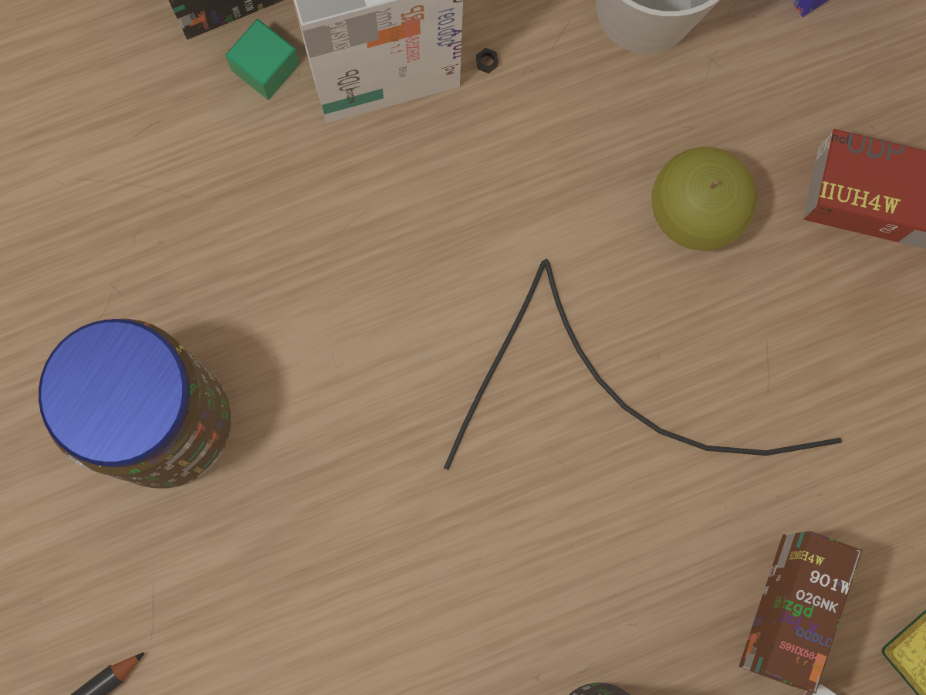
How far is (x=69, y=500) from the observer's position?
2.972 feet

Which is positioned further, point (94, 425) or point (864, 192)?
point (864, 192)

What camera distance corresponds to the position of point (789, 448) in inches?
35.96

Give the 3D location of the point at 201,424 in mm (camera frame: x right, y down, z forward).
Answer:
(-139, 41, 808)

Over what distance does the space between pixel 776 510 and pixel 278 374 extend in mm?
310

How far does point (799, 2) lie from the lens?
3.108ft

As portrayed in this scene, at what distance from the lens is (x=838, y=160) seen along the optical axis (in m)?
0.90

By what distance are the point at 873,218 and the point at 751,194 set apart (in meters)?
0.07

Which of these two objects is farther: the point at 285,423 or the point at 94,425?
the point at 285,423

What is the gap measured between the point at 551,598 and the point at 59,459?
0.30 metres

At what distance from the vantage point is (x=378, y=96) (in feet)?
3.02

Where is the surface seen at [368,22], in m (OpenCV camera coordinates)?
(-0.050, -0.170, 0.798)

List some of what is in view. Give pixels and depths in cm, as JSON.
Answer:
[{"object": "nut", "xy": [487, 53], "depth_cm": 94.6}, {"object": "box", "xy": [800, 609], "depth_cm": 83.2}]

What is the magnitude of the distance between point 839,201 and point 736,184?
0.07 metres

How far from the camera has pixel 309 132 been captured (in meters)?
0.94

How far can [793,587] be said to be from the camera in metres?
0.83

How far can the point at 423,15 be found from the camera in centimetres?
80.9
